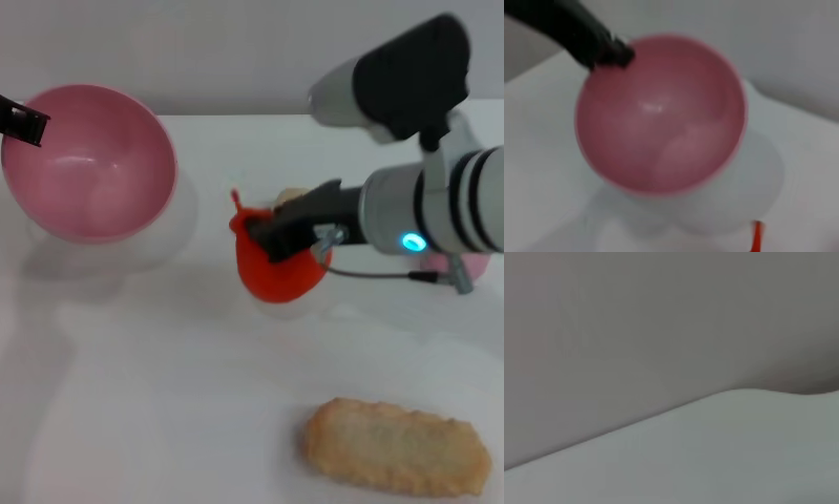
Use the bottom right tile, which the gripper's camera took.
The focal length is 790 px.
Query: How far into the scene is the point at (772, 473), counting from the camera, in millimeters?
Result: About 387mm
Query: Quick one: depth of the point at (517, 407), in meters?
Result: About 0.39m
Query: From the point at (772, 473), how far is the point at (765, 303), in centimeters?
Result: About 8cm
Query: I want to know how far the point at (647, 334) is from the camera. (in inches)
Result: About 15in
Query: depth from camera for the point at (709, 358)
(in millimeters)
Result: About 399mm
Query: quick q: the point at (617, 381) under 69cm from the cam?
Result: Yes
